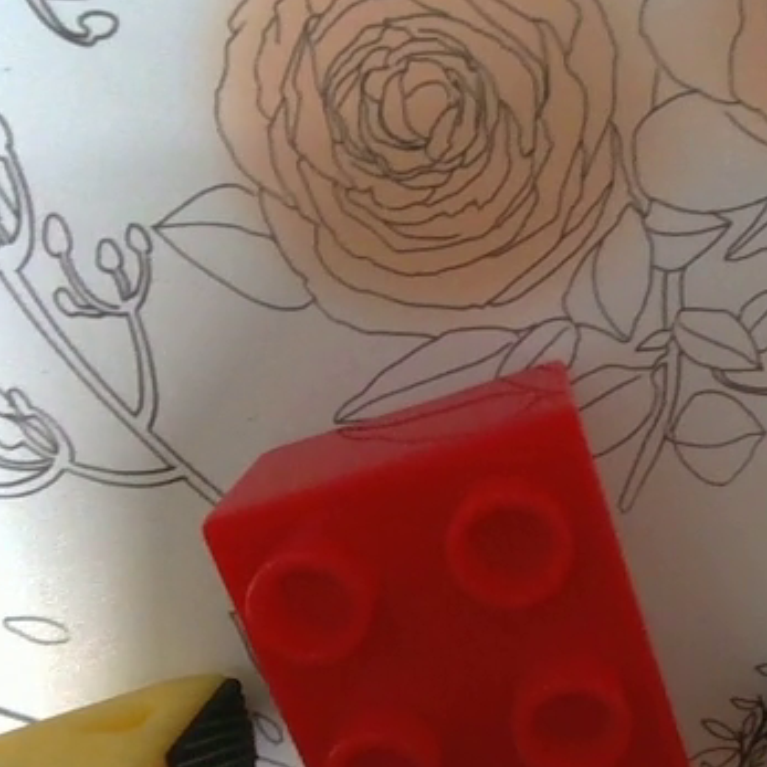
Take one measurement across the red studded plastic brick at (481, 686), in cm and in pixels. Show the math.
True size ≈ 3.0 cm
Opposite edges: (299, 744), (643, 636)
Apparent size = sqrt((643 - 299)^2 + (744 - 636)^2) = 361 px
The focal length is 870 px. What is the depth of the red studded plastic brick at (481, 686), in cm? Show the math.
Depth = focal length * true size / apparent size = 870 * 3.0 / 361 = 7.2 cm
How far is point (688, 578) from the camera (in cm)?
8.9
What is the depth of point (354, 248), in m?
0.082
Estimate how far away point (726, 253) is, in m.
0.082
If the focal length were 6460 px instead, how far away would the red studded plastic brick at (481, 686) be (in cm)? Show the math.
Depth = focal length * true size / apparent size = 6460 * 3.0 / 361 = 53.7 cm
